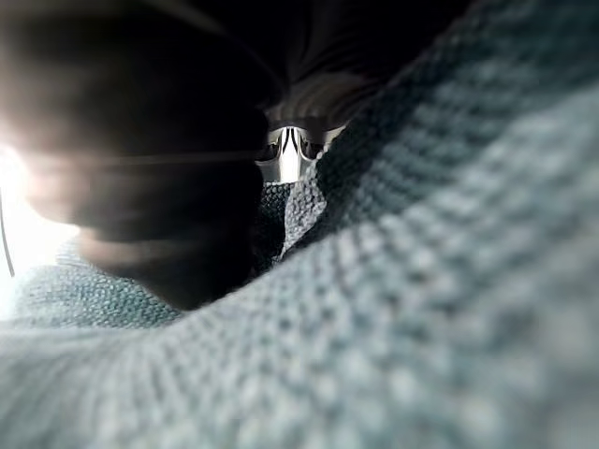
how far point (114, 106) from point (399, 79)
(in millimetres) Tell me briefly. Point (399, 79) lies at a distance from point (114, 106) of about 36 mm.
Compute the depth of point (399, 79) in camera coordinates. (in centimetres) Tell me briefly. In this image, the depth of point (399, 79) is roughly 3.4 cm.
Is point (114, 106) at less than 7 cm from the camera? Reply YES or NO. YES
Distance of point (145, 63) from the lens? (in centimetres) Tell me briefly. From the viewpoint of this photo, point (145, 63) is 3.5 cm away.
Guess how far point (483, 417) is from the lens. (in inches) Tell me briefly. The distance between the lens and point (483, 417) is 0.6 in.
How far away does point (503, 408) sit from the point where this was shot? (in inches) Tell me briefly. Along the camera's viewing axis, point (503, 408) is 0.6 in out.
